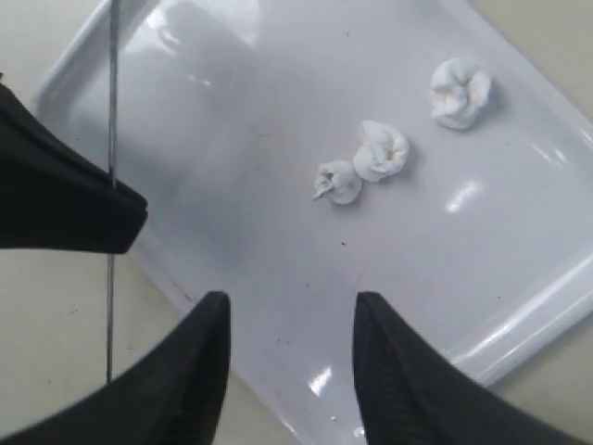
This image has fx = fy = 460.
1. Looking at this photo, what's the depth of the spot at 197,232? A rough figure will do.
24 centimetres
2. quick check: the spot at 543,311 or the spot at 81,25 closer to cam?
the spot at 543,311
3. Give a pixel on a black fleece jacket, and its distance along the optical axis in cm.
black fleece jacket not visible
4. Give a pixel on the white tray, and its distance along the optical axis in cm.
277,92, 22 centimetres
